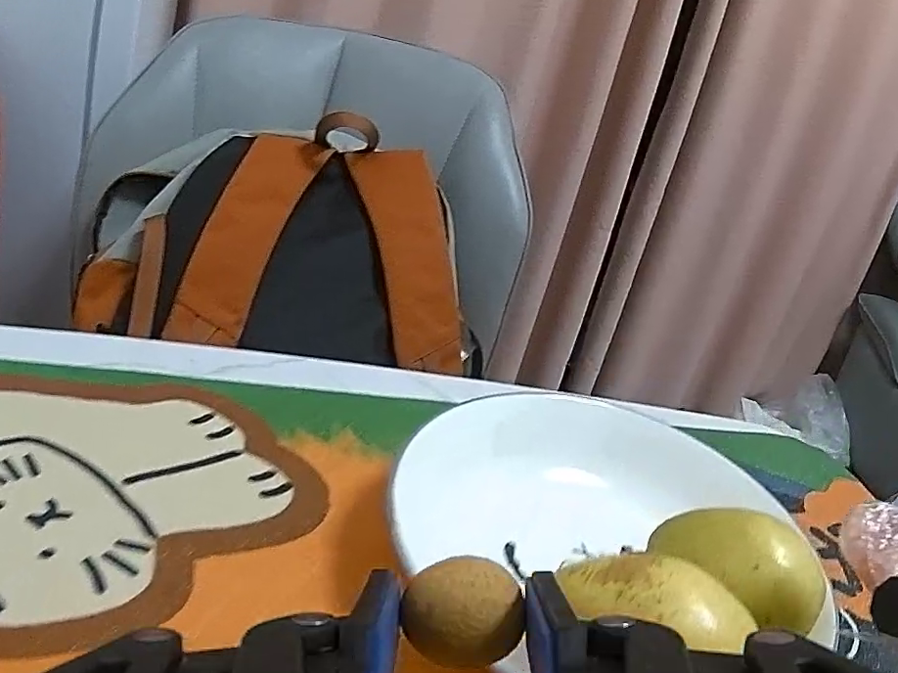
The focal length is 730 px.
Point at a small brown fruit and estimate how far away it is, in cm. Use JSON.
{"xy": [460, 604], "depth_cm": 13.3}
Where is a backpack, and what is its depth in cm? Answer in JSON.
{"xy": [264, 242], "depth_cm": 60.6}
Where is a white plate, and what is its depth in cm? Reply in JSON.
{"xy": [562, 475], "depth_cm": 36.2}
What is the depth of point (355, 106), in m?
0.729
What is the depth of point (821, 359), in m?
1.997
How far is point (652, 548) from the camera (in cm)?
29.8
